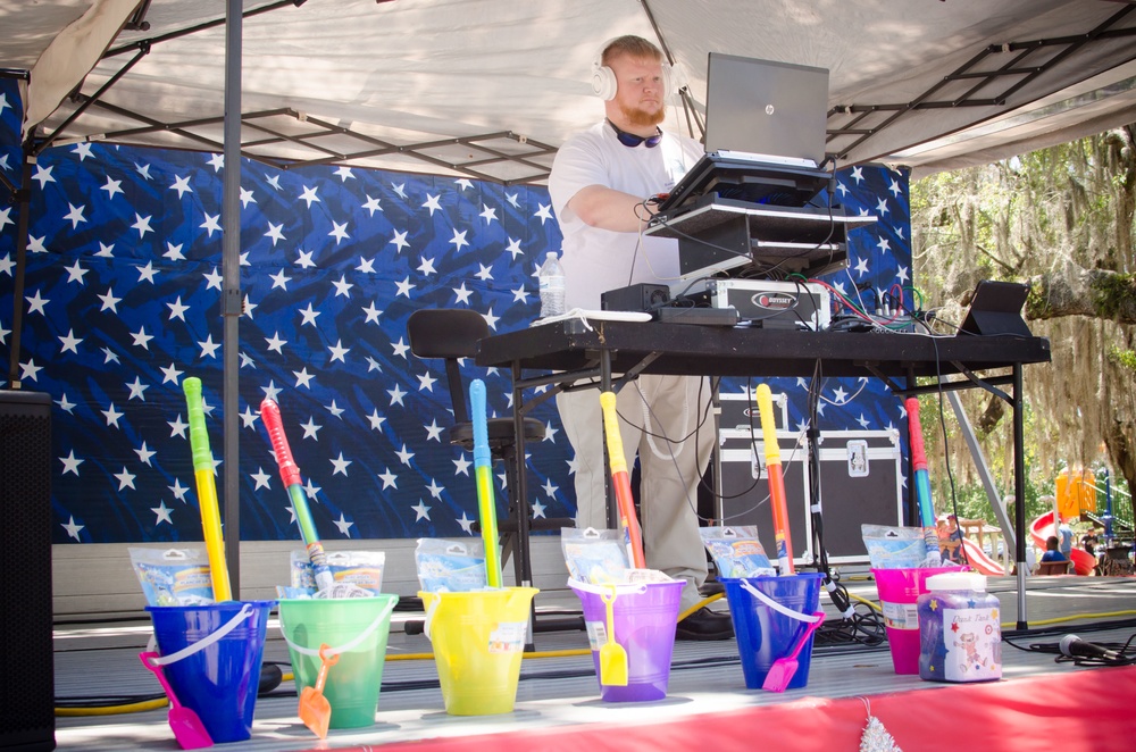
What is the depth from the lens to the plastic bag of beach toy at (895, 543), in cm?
206.4
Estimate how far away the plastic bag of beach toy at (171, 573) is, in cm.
145.0
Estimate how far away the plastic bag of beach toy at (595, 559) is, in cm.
173.8
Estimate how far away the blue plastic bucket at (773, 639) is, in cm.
180.7
